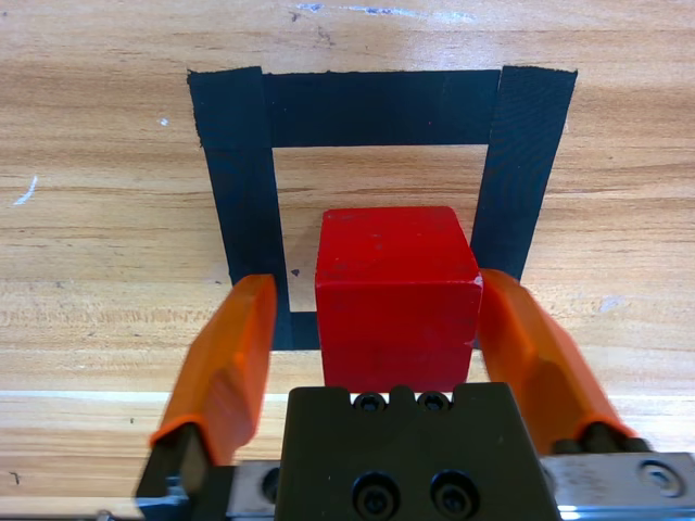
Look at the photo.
A string stretched from the red cube seen at 399,292 to the black tape square seen at 374,107 would measure 5.2 cm.
The red cube seen at 399,292 has a depth from the camera of 10.2 cm.
The distance from the camera to the black tape square seen at 374,107 is 11.7 cm.
Of pixel 490,312 and pixel 551,36, the more distant from the viewpoint is pixel 490,312.
Pixel 630,150 and pixel 667,163 sit about 1.3 cm from each other.
Relative to the camera, pixel 443,415 sits at a depth of 7.5 cm.
